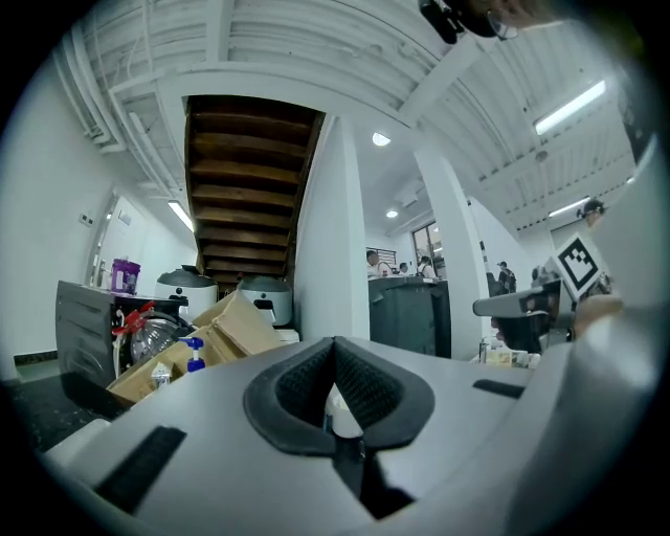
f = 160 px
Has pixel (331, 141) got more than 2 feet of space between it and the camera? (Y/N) Y
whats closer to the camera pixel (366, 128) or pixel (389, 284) pixel (389, 284)
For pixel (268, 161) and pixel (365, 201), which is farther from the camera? pixel (365, 201)
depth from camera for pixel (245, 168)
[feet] about 4.3 feet
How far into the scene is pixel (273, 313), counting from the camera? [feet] about 4.1 feet
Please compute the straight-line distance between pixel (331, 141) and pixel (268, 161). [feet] about 2.2 feet
